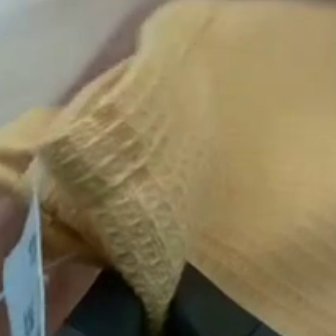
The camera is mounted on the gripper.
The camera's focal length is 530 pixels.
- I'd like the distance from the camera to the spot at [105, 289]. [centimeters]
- 8.5 cm
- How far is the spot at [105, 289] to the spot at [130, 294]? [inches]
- 0.2 in
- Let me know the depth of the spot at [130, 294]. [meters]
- 0.084 m
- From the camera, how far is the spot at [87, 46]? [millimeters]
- 265 mm
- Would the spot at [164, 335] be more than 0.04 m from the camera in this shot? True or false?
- true
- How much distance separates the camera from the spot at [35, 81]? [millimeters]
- 253 mm
